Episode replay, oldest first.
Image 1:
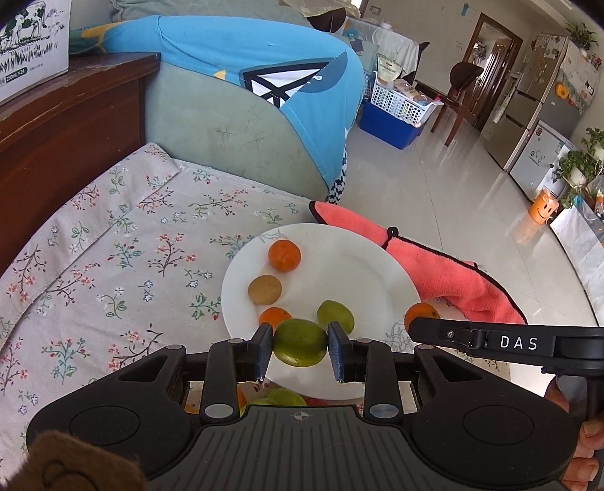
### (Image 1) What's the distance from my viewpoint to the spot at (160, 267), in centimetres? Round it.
27 cm

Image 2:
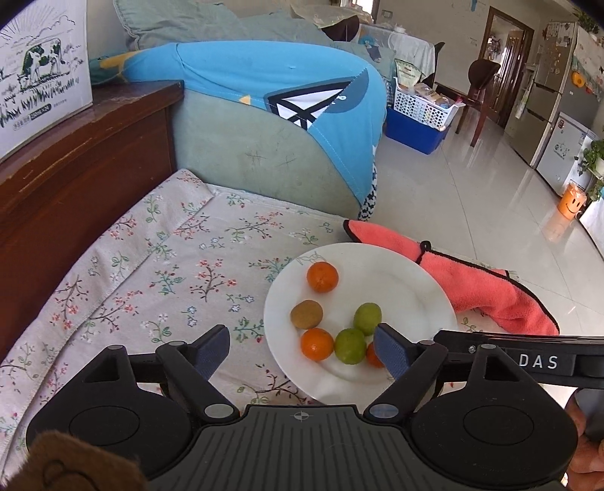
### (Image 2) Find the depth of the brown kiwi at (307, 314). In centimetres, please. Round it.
26 cm

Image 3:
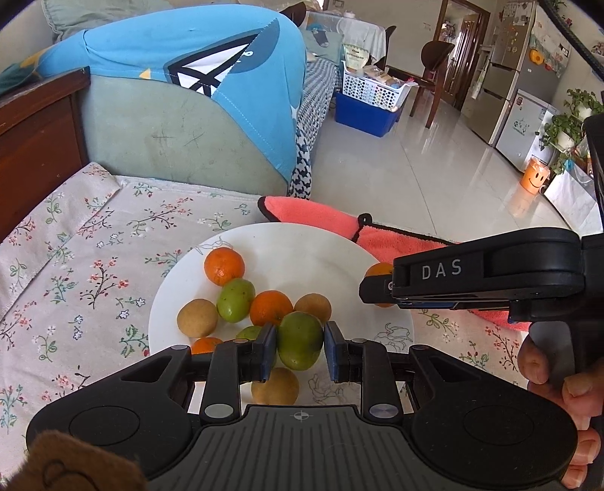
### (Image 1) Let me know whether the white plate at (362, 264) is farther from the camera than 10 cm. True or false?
True

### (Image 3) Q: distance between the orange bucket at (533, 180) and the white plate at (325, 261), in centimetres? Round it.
227 cm

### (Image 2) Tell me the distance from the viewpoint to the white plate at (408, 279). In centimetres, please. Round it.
32 cm

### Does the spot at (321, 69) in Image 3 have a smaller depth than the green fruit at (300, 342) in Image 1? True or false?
False

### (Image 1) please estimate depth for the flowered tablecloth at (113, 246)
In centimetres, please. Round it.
27 cm

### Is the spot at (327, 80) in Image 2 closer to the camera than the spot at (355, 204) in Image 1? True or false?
True

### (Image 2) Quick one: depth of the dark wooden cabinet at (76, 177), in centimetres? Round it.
22 cm

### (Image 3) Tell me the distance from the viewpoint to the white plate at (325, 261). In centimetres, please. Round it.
26 cm

